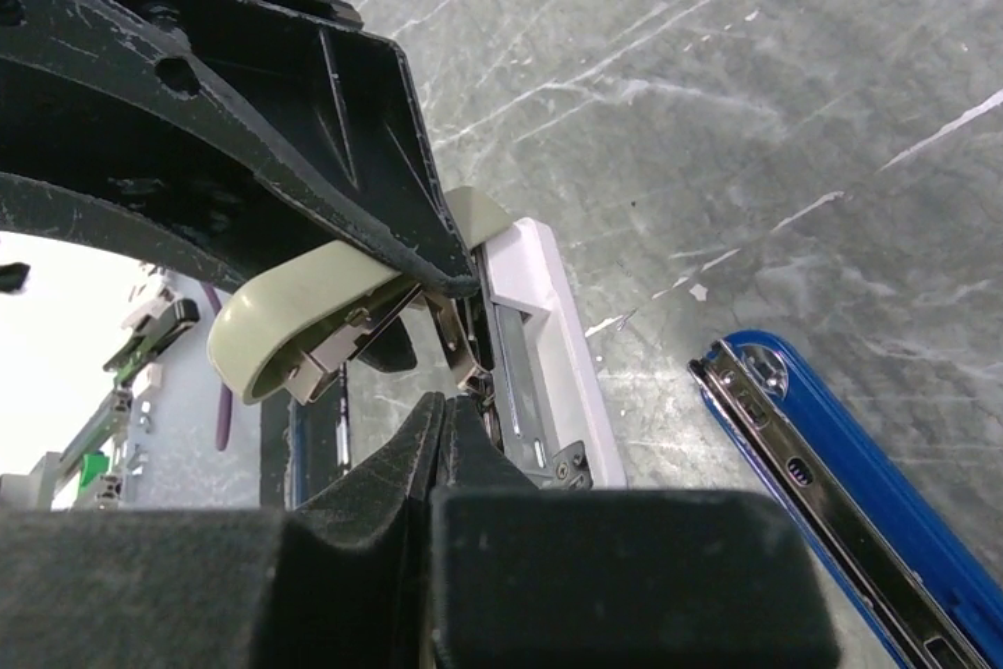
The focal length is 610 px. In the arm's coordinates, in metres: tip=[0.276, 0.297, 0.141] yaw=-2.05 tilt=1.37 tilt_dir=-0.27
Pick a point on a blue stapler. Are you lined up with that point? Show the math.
Blue stapler: pixel (935, 606)
Spot straight below the gripper: (699, 475)
Gap right in the image ~ 0.070 m
Gap up in the image ~ -0.045 m
Image right, in the arm's axes = (cos(yaw), sin(yaw)) = (cos(-2.05), sin(-2.05)) = (-0.461, -0.887)
Image up, in the arm's axes = (-sin(yaw), cos(yaw)) = (0.887, -0.461)
Move = gap right * image right + gap up * image up = 0.070 * (-0.461, -0.887) + (-0.045) * (0.887, -0.461) = (-0.072, -0.041) m
New position = tip + move = (0.276, 0.297) + (-0.072, -0.041) = (0.204, 0.256) m
Distance to move = sqrt((-0.072)**2 + (-0.041)**2) = 0.083 m
Lined up (within 0.02 m)? 0.083 >= 0.02, so no
